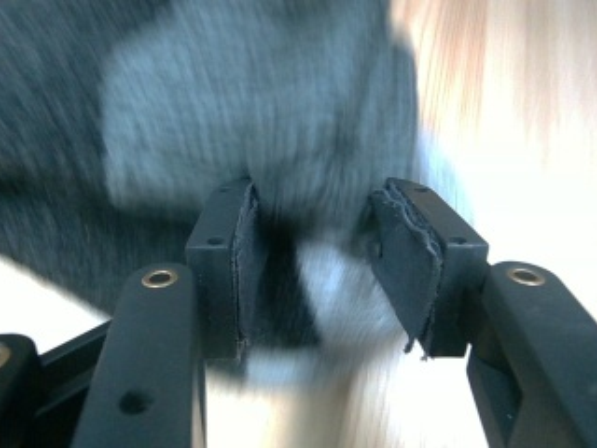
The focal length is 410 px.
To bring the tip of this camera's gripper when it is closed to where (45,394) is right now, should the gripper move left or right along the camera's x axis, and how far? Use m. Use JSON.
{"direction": "left", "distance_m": 0.048}

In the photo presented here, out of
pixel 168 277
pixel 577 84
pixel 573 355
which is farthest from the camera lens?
pixel 577 84

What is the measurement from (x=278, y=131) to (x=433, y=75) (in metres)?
0.10

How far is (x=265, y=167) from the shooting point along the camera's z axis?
0.11 metres

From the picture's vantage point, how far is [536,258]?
137 millimetres

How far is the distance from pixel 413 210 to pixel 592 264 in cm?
8.7

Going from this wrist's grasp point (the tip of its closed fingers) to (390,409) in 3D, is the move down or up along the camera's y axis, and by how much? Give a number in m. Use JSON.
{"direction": "down", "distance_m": 0.051}

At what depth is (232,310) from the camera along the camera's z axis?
7.9 centimetres

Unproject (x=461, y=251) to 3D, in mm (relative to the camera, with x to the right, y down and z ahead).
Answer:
(30, 5, 75)

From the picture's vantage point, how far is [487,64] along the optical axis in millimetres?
180

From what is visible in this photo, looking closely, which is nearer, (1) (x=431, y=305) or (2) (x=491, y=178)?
(1) (x=431, y=305)

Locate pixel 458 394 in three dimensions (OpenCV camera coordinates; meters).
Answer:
(0.046, 0.050, 0.118)

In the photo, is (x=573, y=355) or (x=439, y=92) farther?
(x=439, y=92)

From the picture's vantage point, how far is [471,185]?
151 mm

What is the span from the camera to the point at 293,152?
0.11 m

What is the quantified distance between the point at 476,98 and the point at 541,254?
72mm

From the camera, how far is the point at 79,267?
4.56 inches

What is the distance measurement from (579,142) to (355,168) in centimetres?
10.4

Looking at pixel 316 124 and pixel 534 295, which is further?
pixel 316 124

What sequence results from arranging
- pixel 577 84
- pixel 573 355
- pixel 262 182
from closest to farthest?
1. pixel 573 355
2. pixel 262 182
3. pixel 577 84

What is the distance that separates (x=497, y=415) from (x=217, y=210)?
6.5cm

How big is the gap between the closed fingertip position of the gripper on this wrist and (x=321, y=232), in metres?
0.002

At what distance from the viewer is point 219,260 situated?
0.07m

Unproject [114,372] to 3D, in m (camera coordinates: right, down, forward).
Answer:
(-0.024, 0.019, 0.053)

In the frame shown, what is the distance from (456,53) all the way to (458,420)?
0.15 m

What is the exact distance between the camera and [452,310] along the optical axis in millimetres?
79

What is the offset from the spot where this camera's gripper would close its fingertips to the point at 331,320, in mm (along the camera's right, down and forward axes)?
(1, 25, 0)
